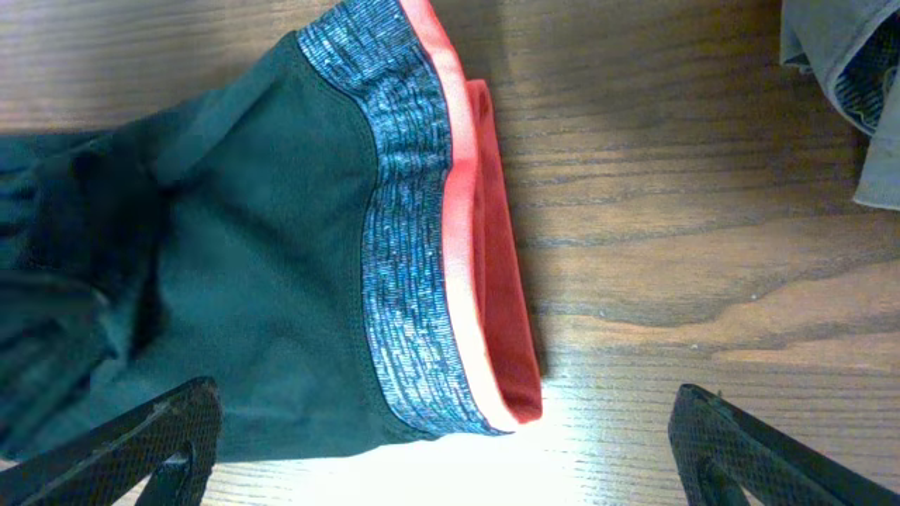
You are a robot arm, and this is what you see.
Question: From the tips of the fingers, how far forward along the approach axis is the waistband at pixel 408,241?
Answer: 8.5 cm.

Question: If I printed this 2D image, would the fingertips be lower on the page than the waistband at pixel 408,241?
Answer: Yes.

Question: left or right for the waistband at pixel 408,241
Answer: Left.

